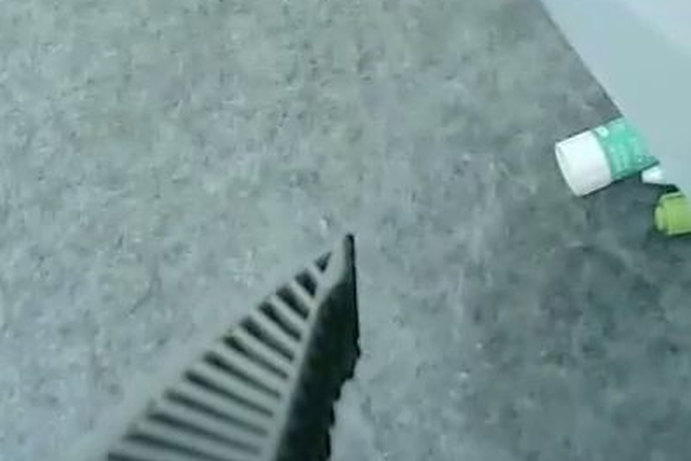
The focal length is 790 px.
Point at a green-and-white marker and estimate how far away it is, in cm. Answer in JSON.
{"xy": [604, 154], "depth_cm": 25.7}
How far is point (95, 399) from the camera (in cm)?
25.4
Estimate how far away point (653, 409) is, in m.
0.227
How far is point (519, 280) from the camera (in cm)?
24.9
